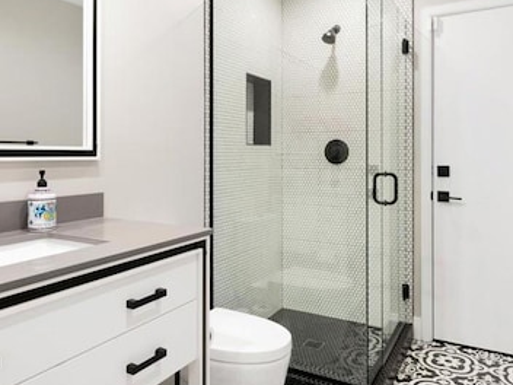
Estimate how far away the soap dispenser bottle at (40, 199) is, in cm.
150.0
